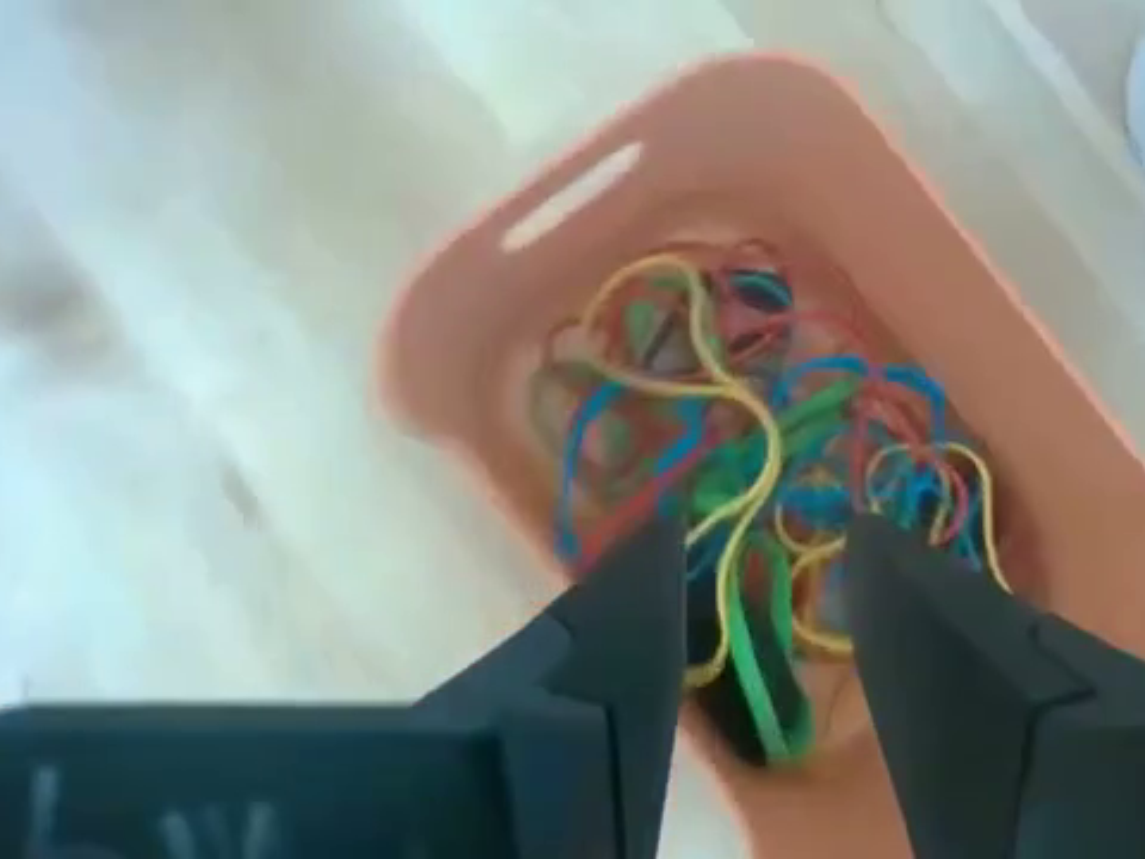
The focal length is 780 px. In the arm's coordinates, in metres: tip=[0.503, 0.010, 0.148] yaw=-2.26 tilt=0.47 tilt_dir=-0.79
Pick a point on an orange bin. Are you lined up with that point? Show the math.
Orange bin: at (750, 153)
Going straight down, the gripper lands at: (688, 536)
Offset right in the image ≈ 0.015 m
Offset up in the image ≈ 0.107 m
Image right, in the arm's axes = (cos(yaw), sin(yaw)) = (cos(-2.26), sin(-2.26)) = (-0.636, -0.772)
Image up, in the arm's axes = (-sin(yaw), cos(yaw)) = (0.772, -0.636)
Move = offset right × image right + offset up × image up = 0.015 × (-0.636, -0.772) + 0.107 × (0.772, -0.636) = (0.073, -0.080) m
Target = tip + move = (0.503, 0.010) + (0.073, -0.080) = (0.576, -0.070) m
Length of the move = √(0.073² + (-0.080)²) = 0.108 m
Lined up (within 0.02 m)? 0.108 ≥ 0.02, so no
